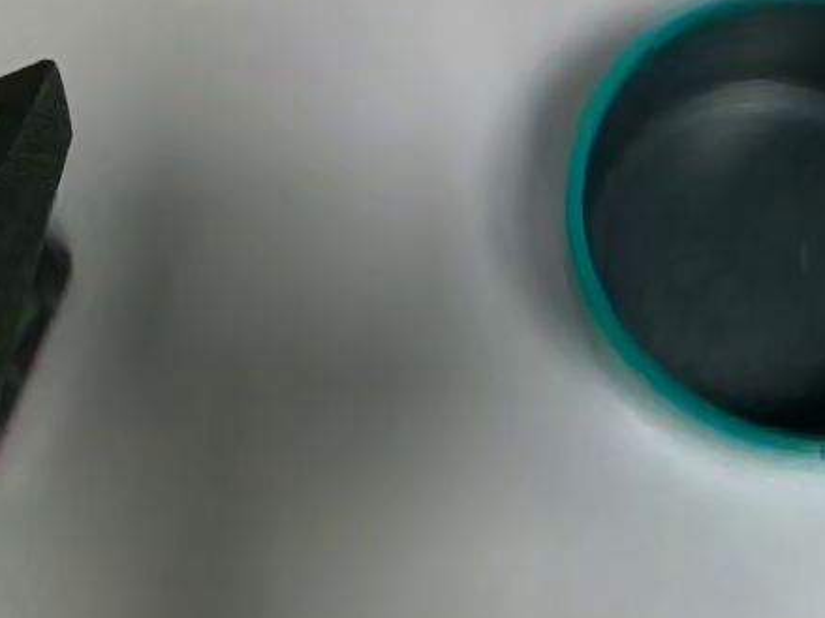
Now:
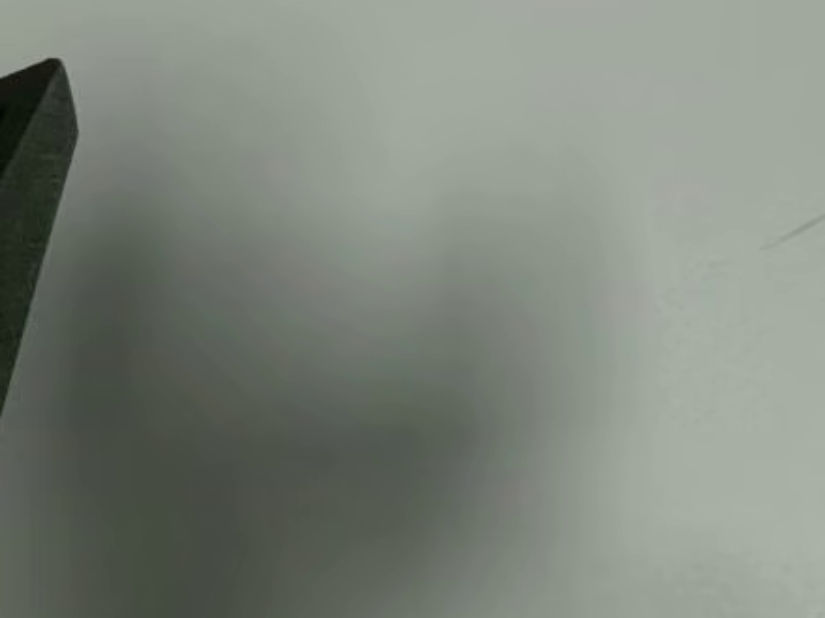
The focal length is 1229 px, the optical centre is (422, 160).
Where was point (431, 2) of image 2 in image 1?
[497, 67]
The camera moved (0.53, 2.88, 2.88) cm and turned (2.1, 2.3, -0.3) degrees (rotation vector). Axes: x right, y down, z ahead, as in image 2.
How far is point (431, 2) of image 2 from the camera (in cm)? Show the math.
In image 1: (497, 67)
Lens distortion: small
Without the rotation = (497, 67) rotated by (-2.1, -2.3, 0.3) degrees = (448, 113)
Shift in y = 113 - 2 = 111 px
Pixels from centre = 113 - 160 = -47 px
Depth = (focal length * move down - pixels from centre * move ahead) / shift = (1229 * 2.88 - (-47) * 2.88) / 111 = (3539.52 - (-135.36)) / 111 = 3674.88 / 111 = 33.1 cm
